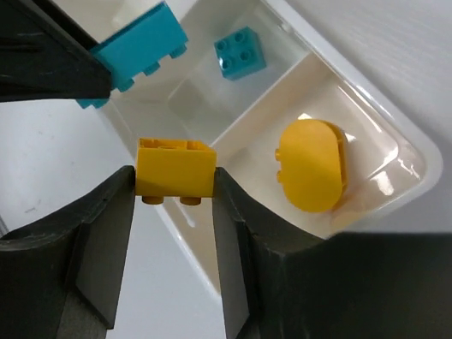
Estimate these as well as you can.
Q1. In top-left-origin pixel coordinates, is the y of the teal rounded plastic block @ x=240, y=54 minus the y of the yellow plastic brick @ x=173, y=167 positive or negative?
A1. negative

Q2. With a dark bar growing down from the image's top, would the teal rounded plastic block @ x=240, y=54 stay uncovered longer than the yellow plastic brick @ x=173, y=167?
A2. no

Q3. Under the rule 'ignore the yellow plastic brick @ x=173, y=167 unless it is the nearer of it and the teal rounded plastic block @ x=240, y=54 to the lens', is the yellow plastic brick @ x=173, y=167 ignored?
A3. no

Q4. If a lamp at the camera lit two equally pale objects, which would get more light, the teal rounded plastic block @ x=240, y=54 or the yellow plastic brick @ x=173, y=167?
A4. the yellow plastic brick

